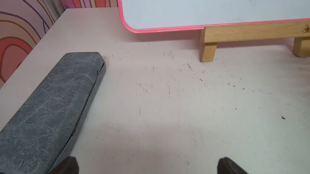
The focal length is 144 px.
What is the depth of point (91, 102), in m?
0.202
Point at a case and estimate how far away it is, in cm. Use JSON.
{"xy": [42, 113], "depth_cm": 16.2}
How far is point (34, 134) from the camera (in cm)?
14.8
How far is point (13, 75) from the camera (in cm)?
24.8
